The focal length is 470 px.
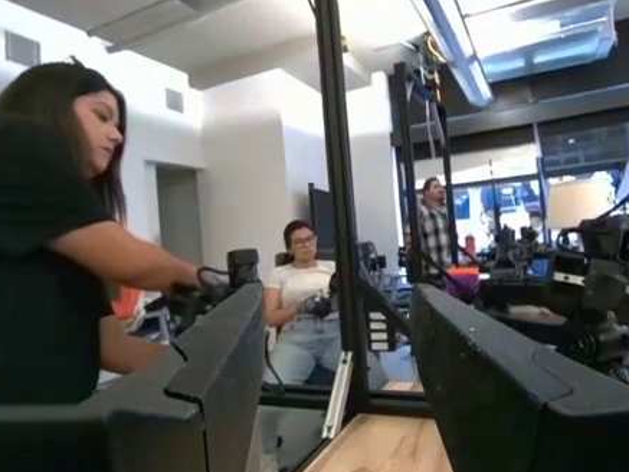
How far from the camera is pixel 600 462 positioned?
0.050 meters

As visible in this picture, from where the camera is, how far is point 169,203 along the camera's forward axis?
5085 mm

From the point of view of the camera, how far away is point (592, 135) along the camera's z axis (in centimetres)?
472.3

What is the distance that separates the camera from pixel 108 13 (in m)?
3.855

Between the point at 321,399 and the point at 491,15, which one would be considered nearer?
the point at 321,399

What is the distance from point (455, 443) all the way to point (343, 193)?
74.6cm

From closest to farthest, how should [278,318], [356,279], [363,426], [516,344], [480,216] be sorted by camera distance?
[516,344]
[363,426]
[356,279]
[278,318]
[480,216]

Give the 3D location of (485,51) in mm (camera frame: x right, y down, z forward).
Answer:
(1626, -1759, 4470)

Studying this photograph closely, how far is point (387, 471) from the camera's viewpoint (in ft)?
1.979

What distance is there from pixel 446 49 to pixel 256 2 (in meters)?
1.663

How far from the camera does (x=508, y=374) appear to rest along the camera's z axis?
0.218ft

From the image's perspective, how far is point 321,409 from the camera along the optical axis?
0.854m

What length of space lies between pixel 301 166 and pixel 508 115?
7.381 feet

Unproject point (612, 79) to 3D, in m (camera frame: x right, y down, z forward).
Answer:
(2.935, -1.539, 4.639)

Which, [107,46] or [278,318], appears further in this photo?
[107,46]

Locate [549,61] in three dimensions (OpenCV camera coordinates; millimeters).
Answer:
(2303, -1718, 4622)

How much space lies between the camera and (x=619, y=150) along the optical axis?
464.1 centimetres

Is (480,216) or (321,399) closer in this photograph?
(321,399)

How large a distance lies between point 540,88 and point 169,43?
147.57 inches

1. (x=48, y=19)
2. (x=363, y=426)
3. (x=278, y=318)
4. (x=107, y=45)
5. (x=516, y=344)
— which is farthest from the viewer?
(x=107, y=45)

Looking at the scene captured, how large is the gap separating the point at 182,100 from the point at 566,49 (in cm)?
391.2

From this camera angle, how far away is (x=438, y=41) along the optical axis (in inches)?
155.62

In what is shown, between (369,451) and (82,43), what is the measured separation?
451.6cm
